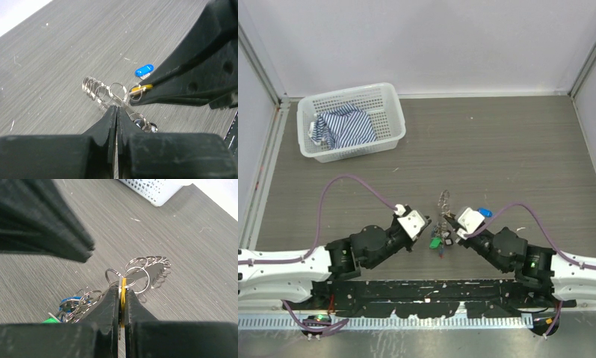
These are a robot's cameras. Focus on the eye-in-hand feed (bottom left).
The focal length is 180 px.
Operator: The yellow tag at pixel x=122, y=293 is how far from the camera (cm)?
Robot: 12.7 cm.
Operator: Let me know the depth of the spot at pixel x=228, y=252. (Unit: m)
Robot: 0.468 m.
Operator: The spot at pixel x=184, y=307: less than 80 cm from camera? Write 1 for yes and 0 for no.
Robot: 1
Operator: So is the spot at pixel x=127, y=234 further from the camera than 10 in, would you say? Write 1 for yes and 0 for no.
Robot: 1
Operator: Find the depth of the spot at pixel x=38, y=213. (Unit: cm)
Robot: 9.5 cm.
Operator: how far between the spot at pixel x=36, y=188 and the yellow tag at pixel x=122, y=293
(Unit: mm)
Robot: 81 mm.
